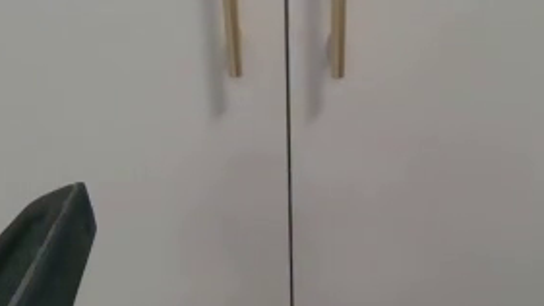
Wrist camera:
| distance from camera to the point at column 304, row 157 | 572 mm |
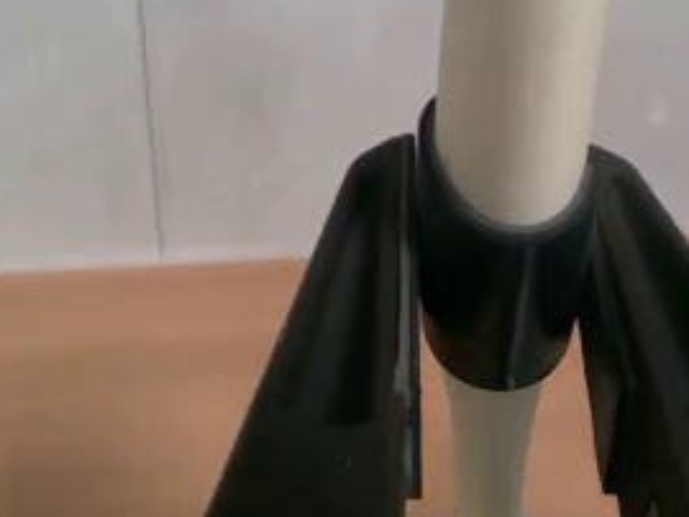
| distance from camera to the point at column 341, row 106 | 667 mm |
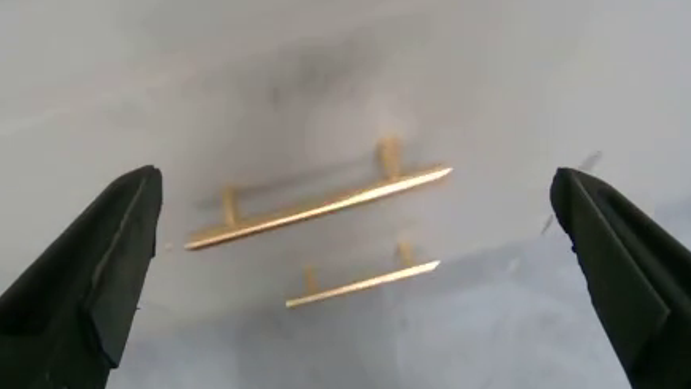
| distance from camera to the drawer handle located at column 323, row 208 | 366 mm |
